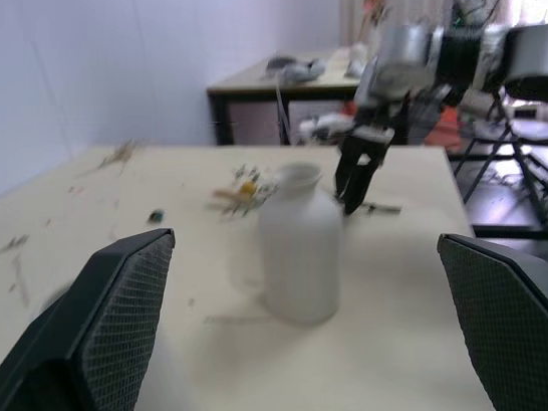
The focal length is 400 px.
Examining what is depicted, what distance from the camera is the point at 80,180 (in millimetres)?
740

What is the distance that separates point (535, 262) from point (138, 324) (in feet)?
0.257

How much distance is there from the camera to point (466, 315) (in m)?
0.089

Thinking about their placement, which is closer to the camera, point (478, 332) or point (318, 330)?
point (478, 332)

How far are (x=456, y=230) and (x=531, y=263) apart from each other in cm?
43.6

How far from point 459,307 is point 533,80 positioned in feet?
1.227

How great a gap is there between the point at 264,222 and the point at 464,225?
0.286 m

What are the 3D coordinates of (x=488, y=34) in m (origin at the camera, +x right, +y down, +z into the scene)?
(0.216, -0.173, 0.398)

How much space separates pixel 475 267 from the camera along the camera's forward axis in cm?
8.5

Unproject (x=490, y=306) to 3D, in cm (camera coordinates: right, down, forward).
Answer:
(4.4, 2.0, 7.8)

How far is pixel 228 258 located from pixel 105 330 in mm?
390

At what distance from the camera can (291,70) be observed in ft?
4.340

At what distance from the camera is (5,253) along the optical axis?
51.0cm

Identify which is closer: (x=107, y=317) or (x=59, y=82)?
(x=107, y=317)

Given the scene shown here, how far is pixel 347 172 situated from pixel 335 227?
0.161 m

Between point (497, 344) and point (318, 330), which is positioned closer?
point (497, 344)

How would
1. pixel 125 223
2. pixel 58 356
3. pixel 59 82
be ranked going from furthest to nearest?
pixel 59 82 → pixel 125 223 → pixel 58 356

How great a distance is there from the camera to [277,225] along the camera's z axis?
32.1 cm

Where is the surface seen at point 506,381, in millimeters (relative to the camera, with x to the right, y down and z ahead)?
(43, 33, 71)

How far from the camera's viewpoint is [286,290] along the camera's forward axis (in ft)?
1.120

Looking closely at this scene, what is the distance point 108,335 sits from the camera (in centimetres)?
6.5

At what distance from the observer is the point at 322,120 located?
493 mm

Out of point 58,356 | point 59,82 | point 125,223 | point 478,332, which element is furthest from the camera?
point 59,82
